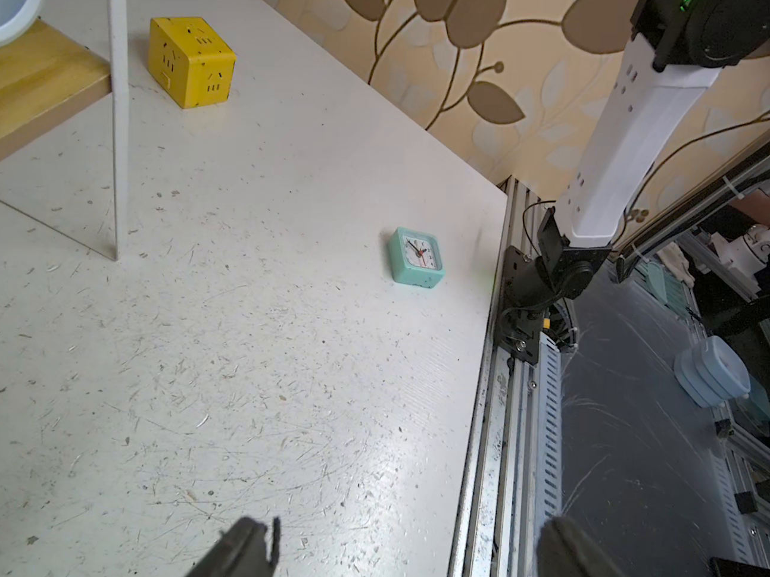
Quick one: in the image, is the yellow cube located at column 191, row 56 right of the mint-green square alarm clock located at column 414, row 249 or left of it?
left
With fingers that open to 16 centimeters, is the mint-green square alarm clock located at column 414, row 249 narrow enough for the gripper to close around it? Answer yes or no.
Yes
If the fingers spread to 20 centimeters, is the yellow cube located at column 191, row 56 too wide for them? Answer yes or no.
No
